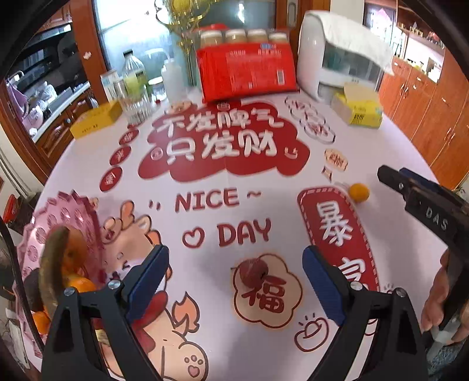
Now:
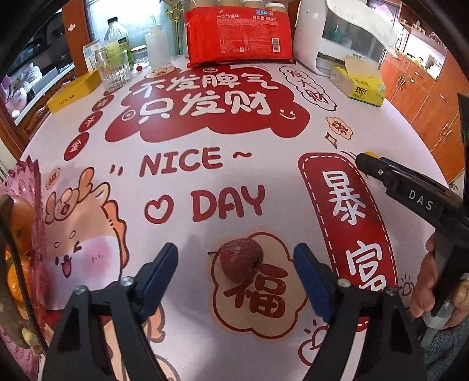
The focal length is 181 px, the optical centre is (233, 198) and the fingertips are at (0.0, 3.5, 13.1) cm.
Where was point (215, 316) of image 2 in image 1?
[235, 311]
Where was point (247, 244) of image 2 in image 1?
[257, 262]
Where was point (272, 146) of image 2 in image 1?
[277, 185]
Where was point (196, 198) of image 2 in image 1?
[221, 229]
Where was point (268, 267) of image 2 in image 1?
[272, 277]
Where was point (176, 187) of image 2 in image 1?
[205, 221]
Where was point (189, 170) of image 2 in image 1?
[214, 207]
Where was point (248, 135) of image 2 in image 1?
[258, 176]
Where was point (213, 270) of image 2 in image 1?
[234, 280]
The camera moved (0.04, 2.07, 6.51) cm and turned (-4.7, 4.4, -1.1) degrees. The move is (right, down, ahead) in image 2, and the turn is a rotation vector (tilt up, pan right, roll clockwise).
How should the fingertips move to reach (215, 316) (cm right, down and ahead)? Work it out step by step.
Match in image 1: (235, 311)
Lens distortion: too large to triangulate
Estimated depth ≈ 11.7 cm
Right of the camera ≈ -1.4 cm
Down from the camera ≈ 9.0 cm
Offset = (right, down, depth) − fingertips = (-1.4, 9.0, 11.7) − (0.0, 3.5, 13.1) = (-1.4, 5.5, -1.4) cm
Would the fingertips close on that exact spot? no
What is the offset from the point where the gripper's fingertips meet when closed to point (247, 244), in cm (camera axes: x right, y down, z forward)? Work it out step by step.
Match in image 1: (257, 262)
Lens distortion: small
Without the rotation = (257, 262) rotated by (4.7, -4.4, 1.1) degrees = (241, 246)
Shift in x = 241 − 247 = -6 px, too small to triangulate
Estimated depth ≈ 12.0 cm
Right of the camera = (x − centre x) × depth / focal length = (247 − 233) × 12.0 / 181 = 0.9 cm
Down from the camera = (y − centre y) × depth / focal length = (244 − 198) × 12.0 / 181 = 3.0 cm
Offset = (right, down, depth) − fingertips = (0.9, 3.0, 12.0) − (0.0, 3.5, 13.1) = (0.9, -0.5, -1.1) cm
Would the fingertips close on that exact spot? yes
